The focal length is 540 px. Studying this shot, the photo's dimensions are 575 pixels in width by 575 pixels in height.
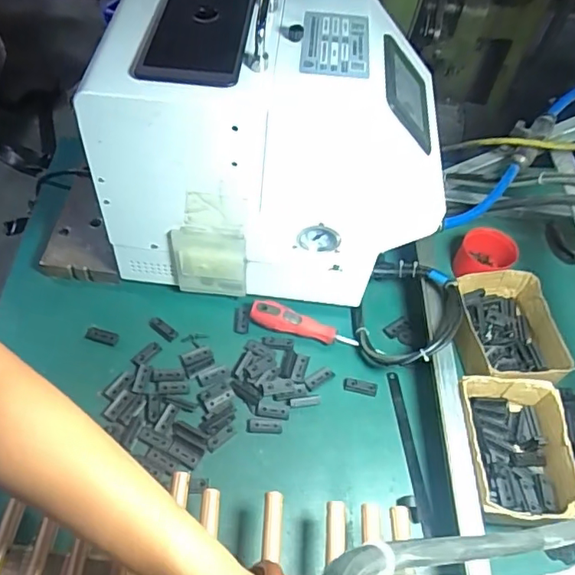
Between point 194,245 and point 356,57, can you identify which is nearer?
point 356,57

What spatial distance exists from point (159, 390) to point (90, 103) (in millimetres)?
309

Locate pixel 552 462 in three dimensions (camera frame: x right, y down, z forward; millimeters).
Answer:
(265, 177, 568)

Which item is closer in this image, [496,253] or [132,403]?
[132,403]

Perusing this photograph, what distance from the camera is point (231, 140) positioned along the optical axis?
47.9cm

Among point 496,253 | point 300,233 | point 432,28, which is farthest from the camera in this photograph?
point 432,28

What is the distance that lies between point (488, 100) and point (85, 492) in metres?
1.105

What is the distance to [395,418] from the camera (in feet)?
1.988

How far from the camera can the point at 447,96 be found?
1.189 metres

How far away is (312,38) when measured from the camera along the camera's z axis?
515mm

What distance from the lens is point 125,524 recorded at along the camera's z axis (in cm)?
33.6

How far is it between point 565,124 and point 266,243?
1.258 feet

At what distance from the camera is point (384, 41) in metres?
0.560

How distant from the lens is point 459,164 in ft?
2.395

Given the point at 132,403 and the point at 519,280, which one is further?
the point at 519,280

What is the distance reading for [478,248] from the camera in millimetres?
739

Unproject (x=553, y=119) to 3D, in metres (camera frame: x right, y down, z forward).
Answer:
(0.311, -0.198, 0.671)

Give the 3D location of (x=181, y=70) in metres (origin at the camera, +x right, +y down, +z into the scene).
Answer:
(-0.093, -0.188, 0.461)

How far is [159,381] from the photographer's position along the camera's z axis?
1.958ft

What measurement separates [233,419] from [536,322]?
0.368 metres

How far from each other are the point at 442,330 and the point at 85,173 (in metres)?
0.524

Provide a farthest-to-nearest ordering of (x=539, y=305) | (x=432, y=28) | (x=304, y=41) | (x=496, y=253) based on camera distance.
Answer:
1. (x=432, y=28)
2. (x=496, y=253)
3. (x=539, y=305)
4. (x=304, y=41)

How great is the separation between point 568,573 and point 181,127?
0.433 metres
